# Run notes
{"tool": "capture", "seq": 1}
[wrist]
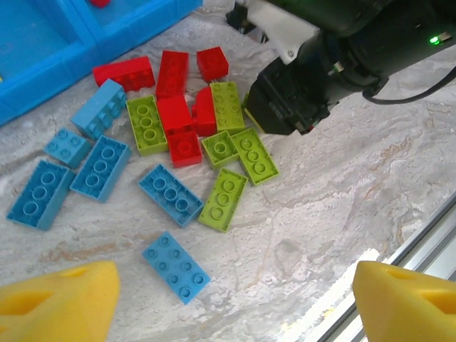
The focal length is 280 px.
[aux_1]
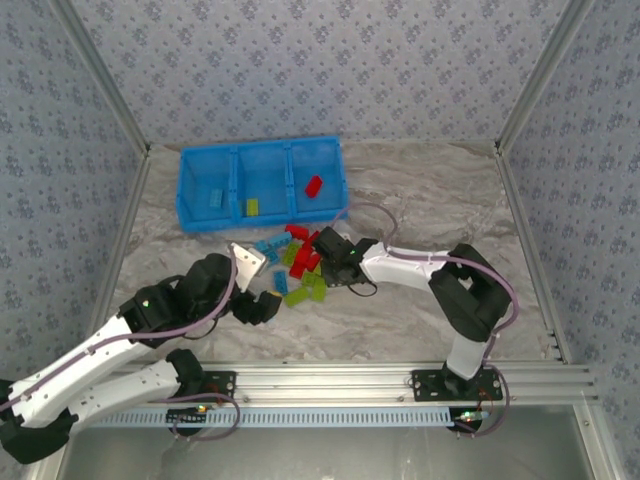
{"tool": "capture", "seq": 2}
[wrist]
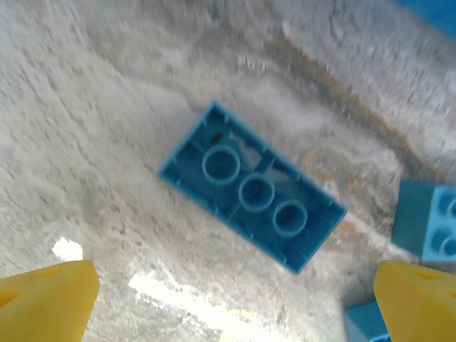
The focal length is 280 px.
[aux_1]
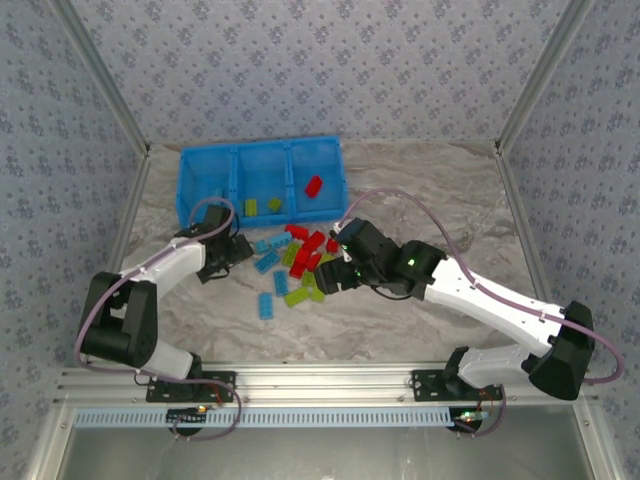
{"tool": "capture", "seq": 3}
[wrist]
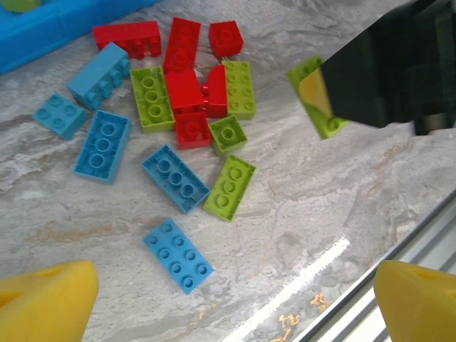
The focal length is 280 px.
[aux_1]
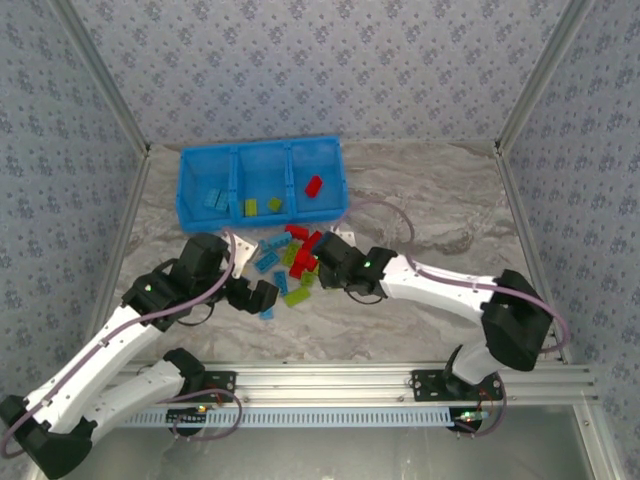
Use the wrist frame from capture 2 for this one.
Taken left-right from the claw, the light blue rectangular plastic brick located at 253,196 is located 0.7cm to the right.
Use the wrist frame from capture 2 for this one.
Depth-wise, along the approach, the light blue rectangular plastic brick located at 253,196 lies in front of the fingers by 2.4cm.
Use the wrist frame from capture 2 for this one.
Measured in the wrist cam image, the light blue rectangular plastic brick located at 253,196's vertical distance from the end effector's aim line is 1.7cm up.
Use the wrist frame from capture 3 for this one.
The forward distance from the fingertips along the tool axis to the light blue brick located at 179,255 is 12.2cm.
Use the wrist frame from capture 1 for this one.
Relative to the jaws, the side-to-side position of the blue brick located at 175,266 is 5.5cm to the left.
